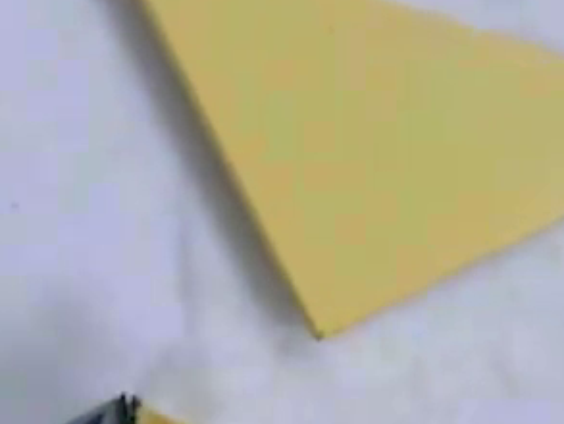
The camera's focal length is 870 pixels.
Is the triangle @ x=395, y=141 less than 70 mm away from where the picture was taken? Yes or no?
No.
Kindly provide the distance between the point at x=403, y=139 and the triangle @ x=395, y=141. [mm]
1
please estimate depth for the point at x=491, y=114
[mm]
132
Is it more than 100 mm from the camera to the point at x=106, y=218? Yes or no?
Yes.
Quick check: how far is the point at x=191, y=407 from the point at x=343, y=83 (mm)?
55
